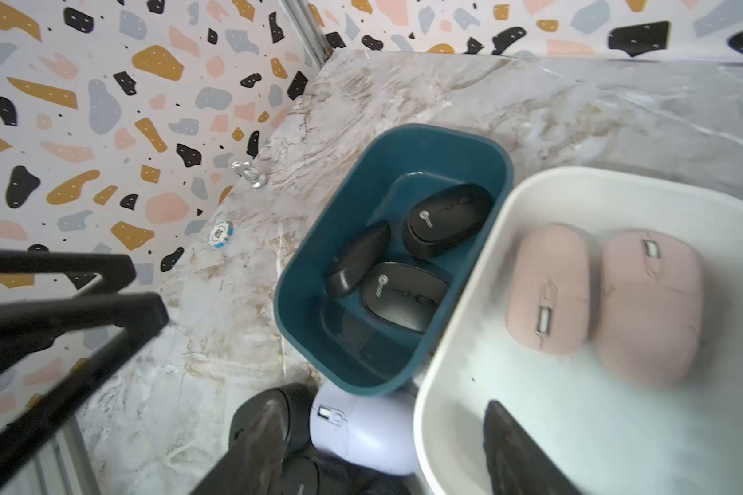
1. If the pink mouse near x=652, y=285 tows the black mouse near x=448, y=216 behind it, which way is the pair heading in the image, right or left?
right
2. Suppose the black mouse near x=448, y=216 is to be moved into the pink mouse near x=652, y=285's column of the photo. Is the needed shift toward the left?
no
